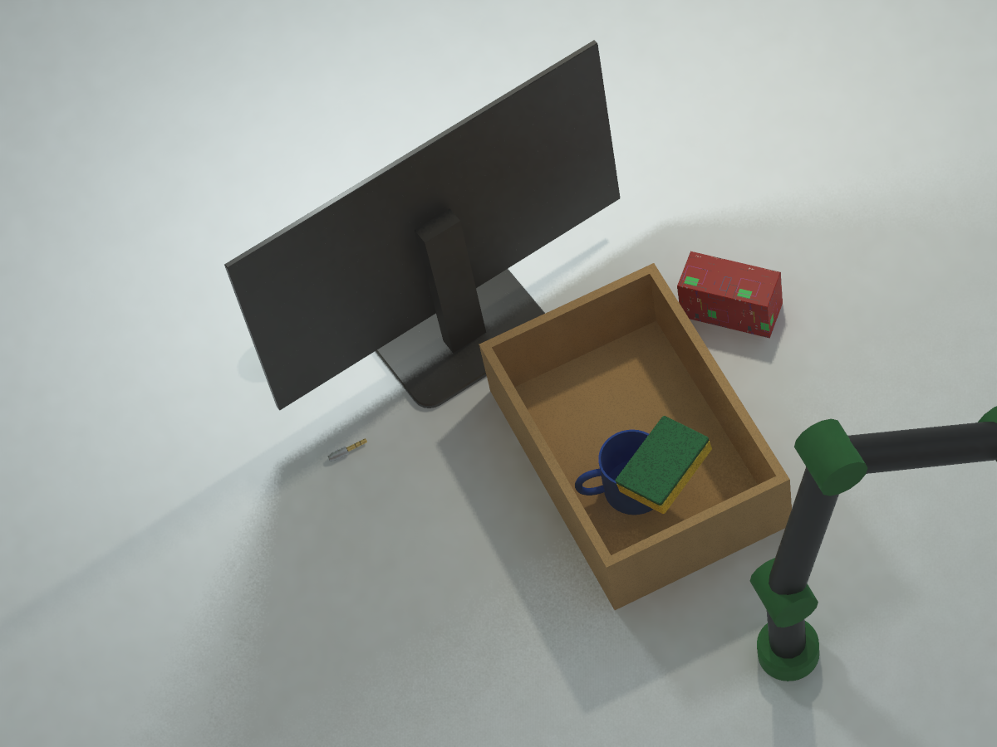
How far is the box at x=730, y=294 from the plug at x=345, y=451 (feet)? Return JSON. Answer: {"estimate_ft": 1.8}
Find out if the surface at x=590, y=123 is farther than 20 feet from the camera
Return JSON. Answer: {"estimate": false}
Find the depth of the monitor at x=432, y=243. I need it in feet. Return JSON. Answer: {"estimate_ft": 11.7}
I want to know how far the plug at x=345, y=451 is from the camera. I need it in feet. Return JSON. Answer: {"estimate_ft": 12.2}
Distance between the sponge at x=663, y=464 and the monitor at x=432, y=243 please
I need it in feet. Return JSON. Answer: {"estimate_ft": 1.4}
